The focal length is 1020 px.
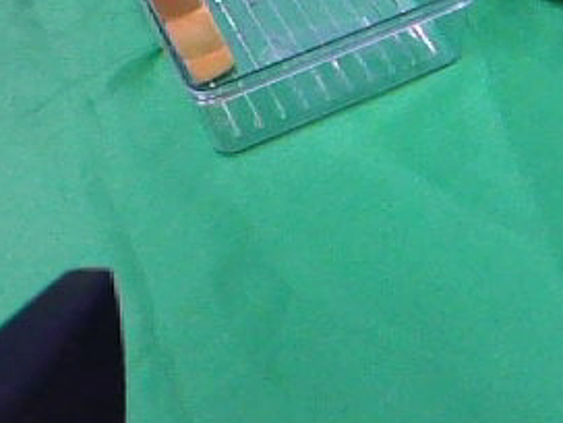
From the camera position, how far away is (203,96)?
40.9 cm

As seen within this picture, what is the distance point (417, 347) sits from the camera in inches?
15.37

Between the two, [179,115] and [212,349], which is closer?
[212,349]

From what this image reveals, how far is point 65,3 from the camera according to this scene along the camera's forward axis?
51.3 cm

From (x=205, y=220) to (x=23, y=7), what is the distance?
0.166 m

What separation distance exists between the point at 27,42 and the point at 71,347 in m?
0.419

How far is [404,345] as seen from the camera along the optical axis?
391 mm

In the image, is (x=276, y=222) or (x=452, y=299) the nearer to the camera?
(x=452, y=299)

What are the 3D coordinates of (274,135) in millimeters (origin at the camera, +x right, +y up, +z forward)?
(-3, 33, 449)

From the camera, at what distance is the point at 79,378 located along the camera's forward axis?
109 mm

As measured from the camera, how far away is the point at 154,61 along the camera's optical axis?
48.5cm

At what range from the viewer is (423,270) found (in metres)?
0.408

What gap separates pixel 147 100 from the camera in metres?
0.472

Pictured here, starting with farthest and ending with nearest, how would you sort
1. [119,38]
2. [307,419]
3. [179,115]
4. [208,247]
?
[119,38], [179,115], [208,247], [307,419]

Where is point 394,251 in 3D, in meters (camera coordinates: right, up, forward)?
(0.045, -0.016, 0.414)

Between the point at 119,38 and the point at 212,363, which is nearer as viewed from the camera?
the point at 212,363

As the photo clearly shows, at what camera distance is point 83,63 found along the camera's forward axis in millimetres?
489

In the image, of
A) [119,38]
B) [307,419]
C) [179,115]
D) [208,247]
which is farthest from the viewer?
[119,38]

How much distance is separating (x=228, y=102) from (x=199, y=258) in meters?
0.064

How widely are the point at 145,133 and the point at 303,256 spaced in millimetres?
97

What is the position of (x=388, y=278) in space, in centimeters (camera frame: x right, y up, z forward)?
(4.2, -2.6, 40.7)

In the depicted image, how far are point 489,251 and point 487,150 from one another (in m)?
0.050

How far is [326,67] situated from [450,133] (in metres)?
0.062
